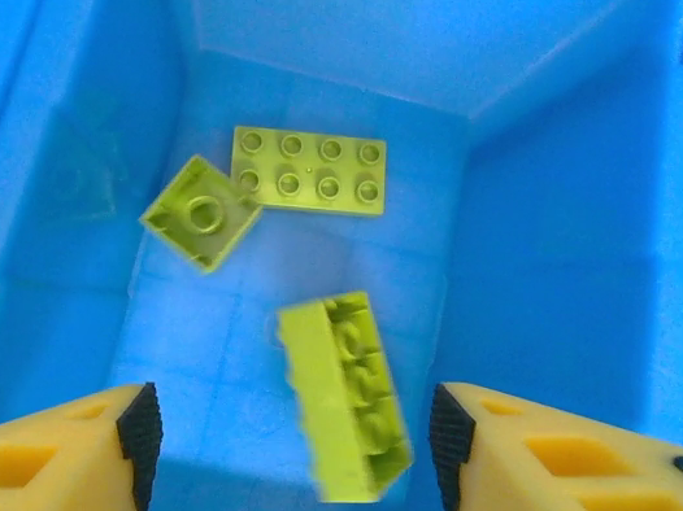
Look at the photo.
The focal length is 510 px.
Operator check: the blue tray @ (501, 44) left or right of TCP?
Right, judging by the image.
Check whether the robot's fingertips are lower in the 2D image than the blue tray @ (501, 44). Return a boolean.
True.
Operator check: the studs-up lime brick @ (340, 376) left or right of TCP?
Right, judging by the image.
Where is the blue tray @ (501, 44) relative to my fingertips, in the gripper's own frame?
The hand-frame displacement from the fingertips to the blue tray @ (501, 44) is 7.1 cm to the right, 5.1 cm up and 11.2 cm forward.
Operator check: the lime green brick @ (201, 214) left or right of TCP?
Left, judging by the image.
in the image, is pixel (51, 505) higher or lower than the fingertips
Pixel (51, 505) is lower in the image.
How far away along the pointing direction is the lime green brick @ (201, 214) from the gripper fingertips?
That'd be 10.3 cm.
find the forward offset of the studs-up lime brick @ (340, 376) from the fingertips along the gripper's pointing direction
Around 5.5 cm to go.
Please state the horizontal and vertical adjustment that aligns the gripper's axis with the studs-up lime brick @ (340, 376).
It's 1.6 cm to the right and 4.3 cm down in the gripper's frame.
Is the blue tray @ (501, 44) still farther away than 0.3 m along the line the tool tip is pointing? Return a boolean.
false
